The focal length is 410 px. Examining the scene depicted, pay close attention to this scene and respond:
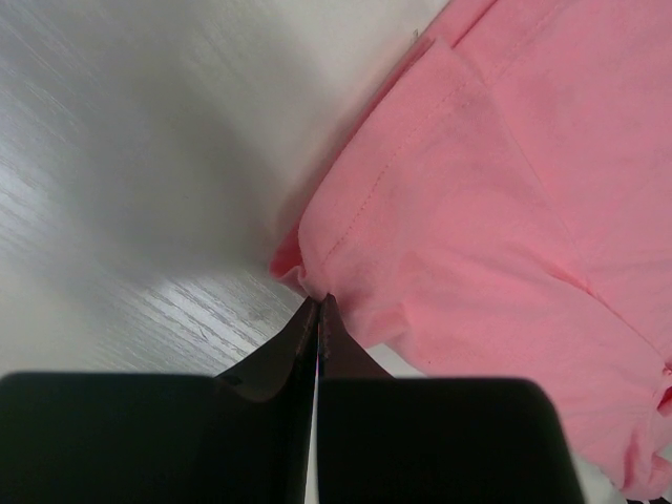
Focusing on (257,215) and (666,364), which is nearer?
(257,215)

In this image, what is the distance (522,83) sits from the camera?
0.154m

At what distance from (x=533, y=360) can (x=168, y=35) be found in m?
0.250

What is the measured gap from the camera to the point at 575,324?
0.814 ft

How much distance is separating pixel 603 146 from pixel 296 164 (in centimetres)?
14.7

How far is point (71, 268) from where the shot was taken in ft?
0.396

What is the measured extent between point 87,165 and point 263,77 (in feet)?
0.175

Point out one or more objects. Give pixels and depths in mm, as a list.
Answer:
- pink shirt (504, 189): 171 mm

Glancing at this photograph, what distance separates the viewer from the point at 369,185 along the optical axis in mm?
144

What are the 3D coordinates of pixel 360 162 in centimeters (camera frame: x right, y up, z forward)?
(0.8, 3.2, 14.0)

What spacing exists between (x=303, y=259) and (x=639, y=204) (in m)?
0.190

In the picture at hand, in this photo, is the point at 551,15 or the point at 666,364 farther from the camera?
the point at 666,364

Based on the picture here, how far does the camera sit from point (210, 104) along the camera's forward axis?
11.5 centimetres

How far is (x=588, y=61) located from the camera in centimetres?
16.0

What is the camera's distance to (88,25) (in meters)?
0.096

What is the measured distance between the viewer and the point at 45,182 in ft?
0.352

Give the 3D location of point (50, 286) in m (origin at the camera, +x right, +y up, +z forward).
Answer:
(-0.084, -0.009, 0.121)

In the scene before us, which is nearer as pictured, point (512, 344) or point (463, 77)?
point (463, 77)
